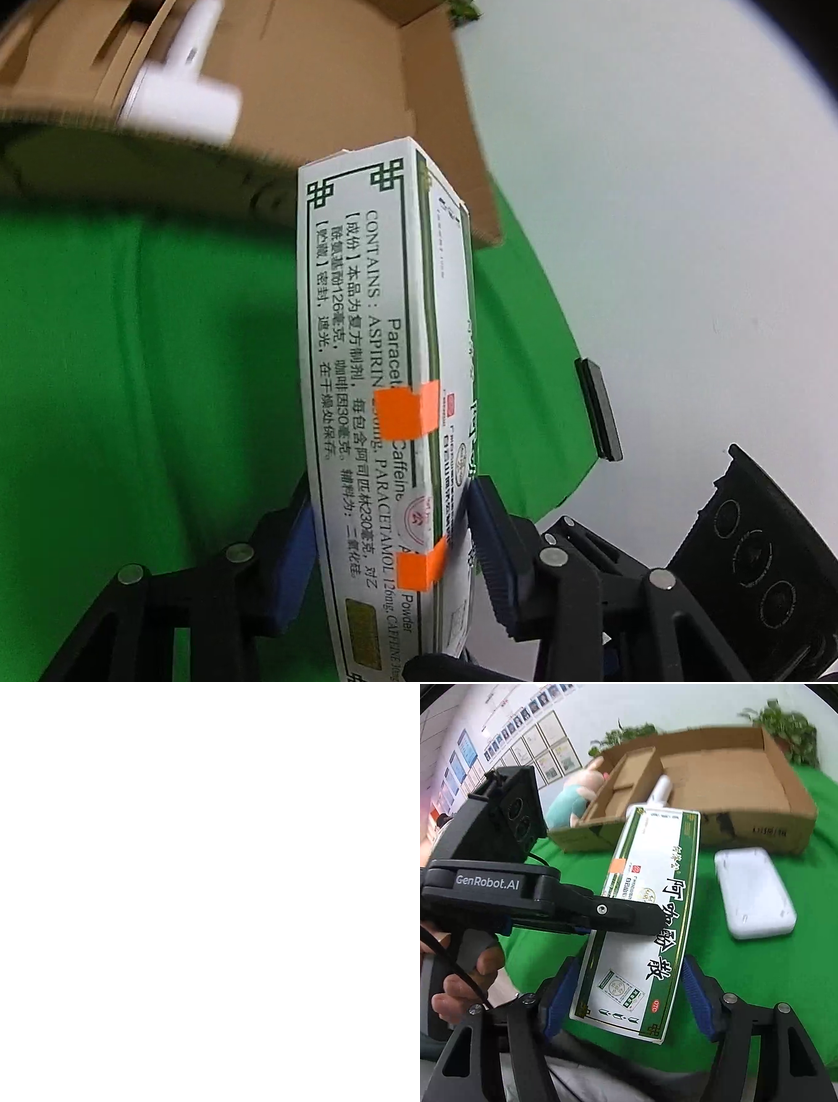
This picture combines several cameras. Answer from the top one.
Let me know whether point [226, 395] is farther from the camera than 0.09 meters. True or false?

True

which is deeper point [515, 198] or point [631, 193]

Point [515, 198]

Which is the far one, point [553, 409] or the long white-and-green medicine box at [379, 386]?

Point [553, 409]

Depth comparison between point [602, 97] and point [228, 240]: which is farther?

Point [602, 97]

Give the depth of point [645, 125] relative to the camera. Round it.

0.53 meters

